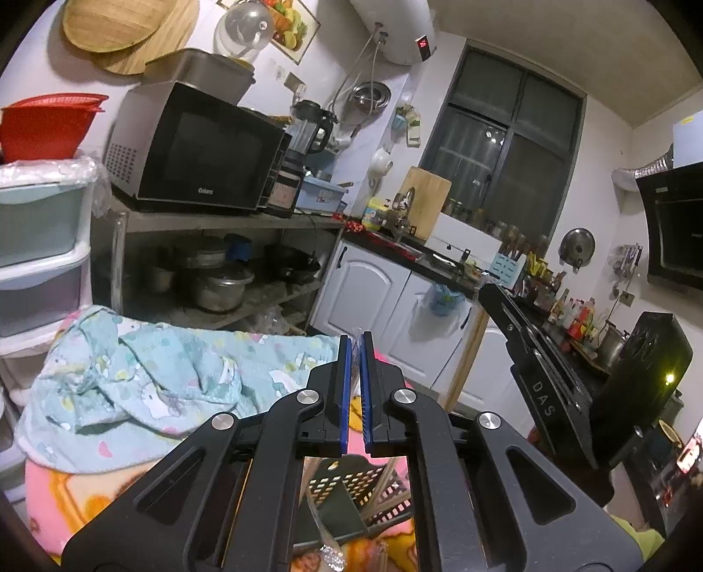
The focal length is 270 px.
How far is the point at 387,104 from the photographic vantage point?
4.897 ft

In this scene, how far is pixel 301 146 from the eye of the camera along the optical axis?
889 millimetres

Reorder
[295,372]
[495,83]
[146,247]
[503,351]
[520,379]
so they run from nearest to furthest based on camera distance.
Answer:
[520,379] → [295,372] → [146,247] → [503,351] → [495,83]

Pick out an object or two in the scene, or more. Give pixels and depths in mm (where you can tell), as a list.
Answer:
- light blue cloth (154, 374): 325 mm
- pink cartoon blanket (88, 492)
- chopstick (465, 352): 190 mm
- microwave (193, 154): 478 mm
- black perforated basket (346, 484): 254 mm

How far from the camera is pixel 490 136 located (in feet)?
5.622

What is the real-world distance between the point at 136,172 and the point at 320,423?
0.603 m

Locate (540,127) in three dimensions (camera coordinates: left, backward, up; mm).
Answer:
(-1523, -1511, 1229)

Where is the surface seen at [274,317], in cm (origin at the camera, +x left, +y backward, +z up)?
(33.7, -115.7, -16.1)

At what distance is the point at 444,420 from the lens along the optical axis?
0.067 meters

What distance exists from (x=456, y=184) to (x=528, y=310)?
1.074 m

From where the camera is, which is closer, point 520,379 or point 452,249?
point 520,379

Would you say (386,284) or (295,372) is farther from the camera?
(386,284)

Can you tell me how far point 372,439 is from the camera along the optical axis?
2.63 inches

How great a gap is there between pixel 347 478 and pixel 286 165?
89.7 cm

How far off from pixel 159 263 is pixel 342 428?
0.929m

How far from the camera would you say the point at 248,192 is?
694 millimetres

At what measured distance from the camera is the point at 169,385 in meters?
0.321

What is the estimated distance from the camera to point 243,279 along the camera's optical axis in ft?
2.765
